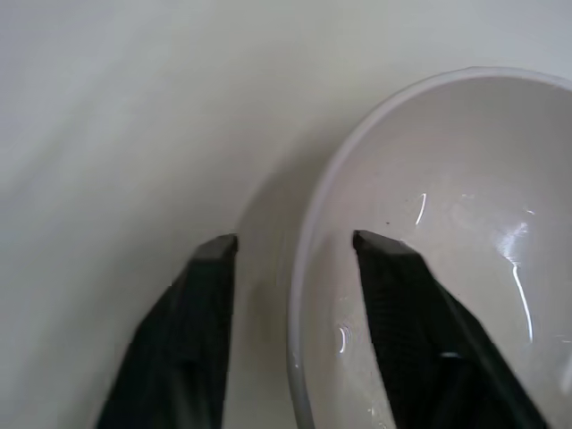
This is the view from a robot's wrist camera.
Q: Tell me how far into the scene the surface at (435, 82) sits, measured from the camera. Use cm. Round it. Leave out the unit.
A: 9
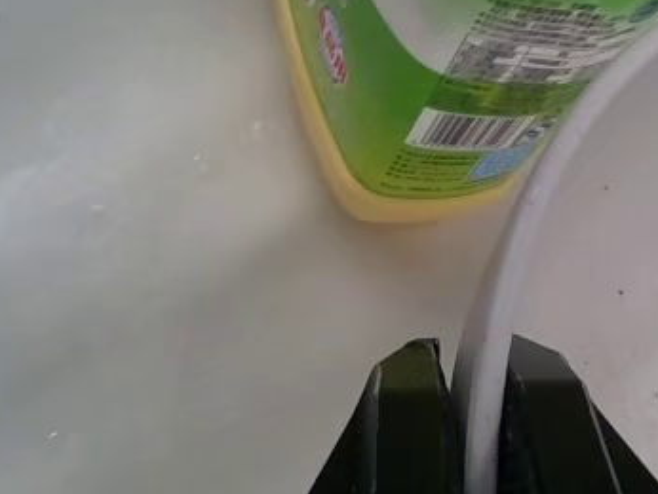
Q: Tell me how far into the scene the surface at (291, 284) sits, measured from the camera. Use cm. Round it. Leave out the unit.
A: 25
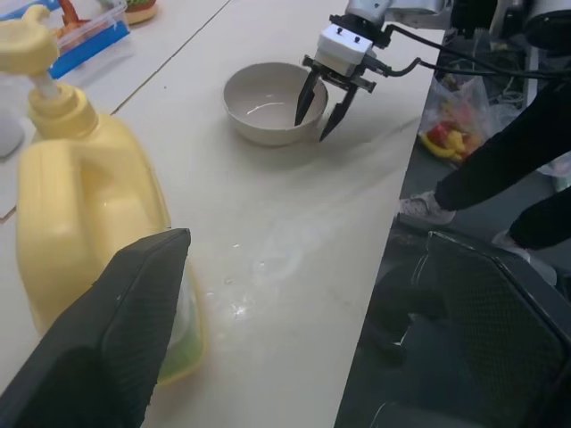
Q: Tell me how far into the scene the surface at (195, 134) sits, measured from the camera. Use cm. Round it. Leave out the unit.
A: 43
